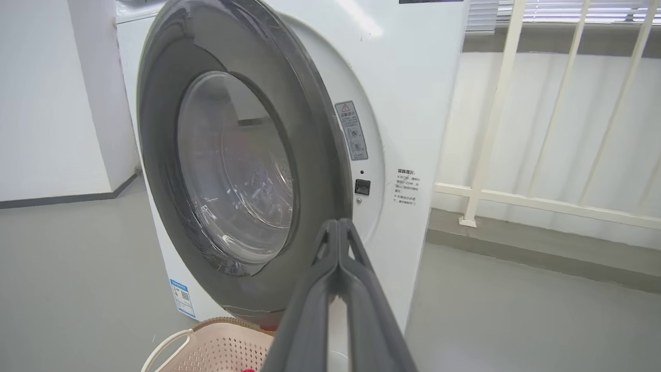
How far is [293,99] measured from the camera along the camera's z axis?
24.1 centimetres

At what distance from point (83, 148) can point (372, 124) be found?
2.15 metres

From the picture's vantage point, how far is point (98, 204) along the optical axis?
1.56m

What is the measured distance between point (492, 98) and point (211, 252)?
1262 mm

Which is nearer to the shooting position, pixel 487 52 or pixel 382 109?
pixel 382 109

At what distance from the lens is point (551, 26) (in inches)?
36.10

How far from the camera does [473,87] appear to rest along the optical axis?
1132mm

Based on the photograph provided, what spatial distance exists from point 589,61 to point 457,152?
1.922 feet

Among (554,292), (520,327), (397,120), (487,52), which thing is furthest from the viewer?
(487,52)

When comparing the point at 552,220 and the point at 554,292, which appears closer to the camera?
the point at 554,292

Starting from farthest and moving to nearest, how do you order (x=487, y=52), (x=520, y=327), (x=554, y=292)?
1. (x=487, y=52)
2. (x=554, y=292)
3. (x=520, y=327)

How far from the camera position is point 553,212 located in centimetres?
117.8

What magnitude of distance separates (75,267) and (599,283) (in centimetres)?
204.1

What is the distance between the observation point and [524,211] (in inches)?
48.13

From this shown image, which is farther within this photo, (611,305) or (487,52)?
(487,52)

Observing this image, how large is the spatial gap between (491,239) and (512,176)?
33.1 cm

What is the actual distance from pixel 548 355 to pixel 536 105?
0.97 meters

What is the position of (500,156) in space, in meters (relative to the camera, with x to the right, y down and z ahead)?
(0.793, -0.227, 1.169)

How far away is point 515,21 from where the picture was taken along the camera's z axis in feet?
2.94

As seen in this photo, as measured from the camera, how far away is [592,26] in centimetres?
86.7

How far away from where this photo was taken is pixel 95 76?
5.243 feet

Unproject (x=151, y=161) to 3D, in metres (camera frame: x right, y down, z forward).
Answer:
(-0.340, -0.084, 0.480)

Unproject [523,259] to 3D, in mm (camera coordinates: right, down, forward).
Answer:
(814, 228, 1046)
